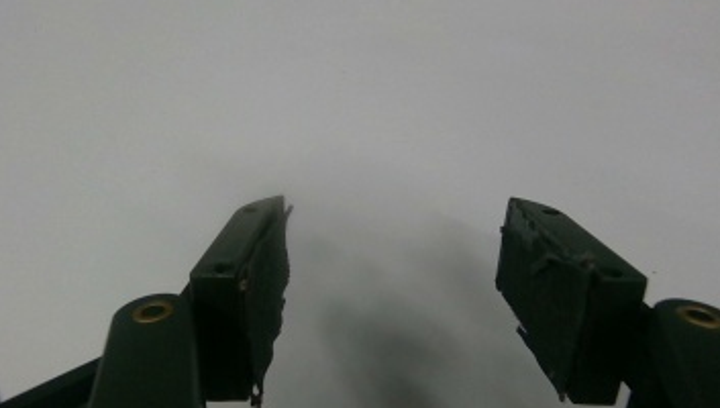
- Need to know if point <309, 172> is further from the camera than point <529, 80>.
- no
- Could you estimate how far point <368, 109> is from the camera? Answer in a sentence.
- Its depth is about 17.3cm.
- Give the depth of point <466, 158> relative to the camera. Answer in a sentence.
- Its depth is about 15.9cm.
